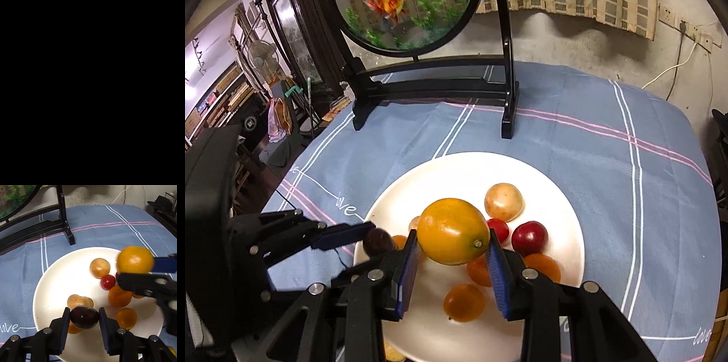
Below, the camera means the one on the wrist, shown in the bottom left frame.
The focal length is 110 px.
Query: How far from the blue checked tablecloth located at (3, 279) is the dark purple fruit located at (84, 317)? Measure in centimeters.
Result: Approx. 27.6 centimeters.
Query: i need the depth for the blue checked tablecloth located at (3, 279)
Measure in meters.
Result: Approx. 0.243 meters.
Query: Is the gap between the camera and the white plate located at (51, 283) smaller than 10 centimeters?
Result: No.
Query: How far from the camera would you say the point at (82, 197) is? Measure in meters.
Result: Approx. 0.823 meters.
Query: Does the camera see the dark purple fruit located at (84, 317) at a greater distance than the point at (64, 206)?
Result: No.
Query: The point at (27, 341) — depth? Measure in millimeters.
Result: Approx. 61 millimeters.
